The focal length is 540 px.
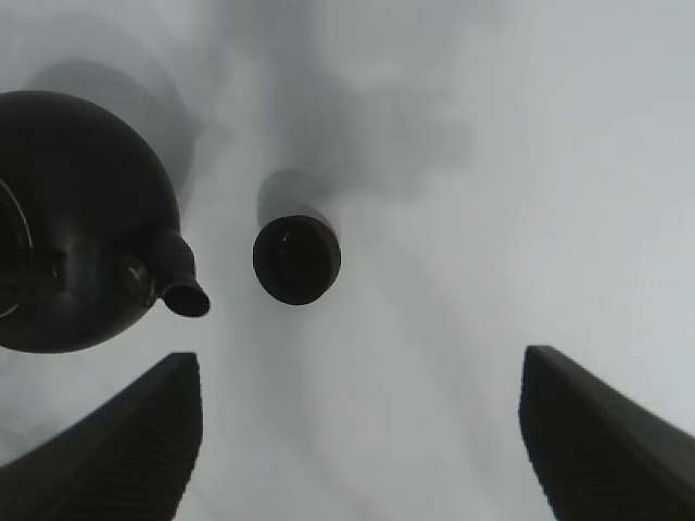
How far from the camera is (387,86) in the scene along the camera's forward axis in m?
0.293

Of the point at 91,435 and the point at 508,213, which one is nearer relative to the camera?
the point at 91,435

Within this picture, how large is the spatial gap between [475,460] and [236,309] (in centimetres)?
17.0

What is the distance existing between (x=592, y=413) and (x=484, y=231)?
20.9cm

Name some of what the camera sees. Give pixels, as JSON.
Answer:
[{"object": "spout", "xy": [185, 283]}]

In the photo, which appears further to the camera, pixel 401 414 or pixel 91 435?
pixel 401 414

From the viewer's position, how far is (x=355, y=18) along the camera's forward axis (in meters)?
0.292

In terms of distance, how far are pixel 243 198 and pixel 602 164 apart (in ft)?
0.653

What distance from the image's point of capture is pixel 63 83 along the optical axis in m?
0.360

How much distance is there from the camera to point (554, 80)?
0.266 m

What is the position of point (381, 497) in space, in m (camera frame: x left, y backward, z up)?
(-0.021, -0.339, -0.158)

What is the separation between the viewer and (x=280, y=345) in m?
0.343

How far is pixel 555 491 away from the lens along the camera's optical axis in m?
0.075

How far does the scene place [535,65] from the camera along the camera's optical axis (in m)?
0.268

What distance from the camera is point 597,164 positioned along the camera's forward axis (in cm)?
26.7

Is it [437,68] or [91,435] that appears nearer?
[91,435]

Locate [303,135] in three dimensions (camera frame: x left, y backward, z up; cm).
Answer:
(2.6, -31.3, 6.2)

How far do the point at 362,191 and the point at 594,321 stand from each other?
0.459 feet
